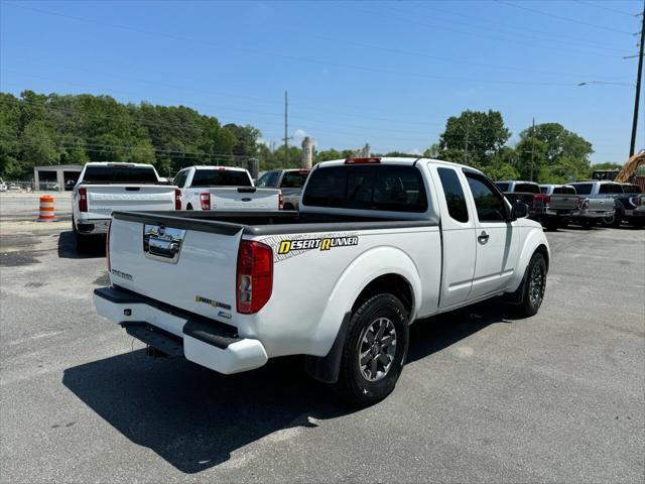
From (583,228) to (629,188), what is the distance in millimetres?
4241

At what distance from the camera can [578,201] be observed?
18.1m

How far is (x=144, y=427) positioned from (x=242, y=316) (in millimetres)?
1226

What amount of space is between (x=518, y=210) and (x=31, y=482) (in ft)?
17.2

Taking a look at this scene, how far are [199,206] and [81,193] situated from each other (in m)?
2.54

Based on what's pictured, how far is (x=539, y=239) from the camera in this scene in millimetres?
6090

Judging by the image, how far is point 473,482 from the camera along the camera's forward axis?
273 cm

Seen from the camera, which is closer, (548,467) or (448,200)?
(548,467)

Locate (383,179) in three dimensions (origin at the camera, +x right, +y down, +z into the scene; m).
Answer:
(0.61, -0.62, 4.67)

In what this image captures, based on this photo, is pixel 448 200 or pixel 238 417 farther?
pixel 448 200

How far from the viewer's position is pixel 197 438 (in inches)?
124

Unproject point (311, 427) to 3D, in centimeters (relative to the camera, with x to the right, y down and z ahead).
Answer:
(-8, 131, 333)

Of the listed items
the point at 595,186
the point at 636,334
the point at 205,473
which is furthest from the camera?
the point at 595,186

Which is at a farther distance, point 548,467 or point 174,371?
point 174,371

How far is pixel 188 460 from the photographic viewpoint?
113 inches

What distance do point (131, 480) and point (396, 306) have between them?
2.15 meters

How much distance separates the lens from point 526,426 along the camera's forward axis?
3.39 metres

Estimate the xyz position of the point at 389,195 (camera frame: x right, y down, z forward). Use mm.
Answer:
(664, -465, 4641)

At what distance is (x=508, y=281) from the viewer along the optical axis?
5.59 meters

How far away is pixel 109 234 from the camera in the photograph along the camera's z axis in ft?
13.2

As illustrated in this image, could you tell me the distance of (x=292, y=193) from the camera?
15102 millimetres

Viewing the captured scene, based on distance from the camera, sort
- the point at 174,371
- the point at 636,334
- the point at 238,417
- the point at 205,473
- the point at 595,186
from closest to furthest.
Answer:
the point at 205,473
the point at 238,417
the point at 174,371
the point at 636,334
the point at 595,186

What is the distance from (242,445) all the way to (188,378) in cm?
120
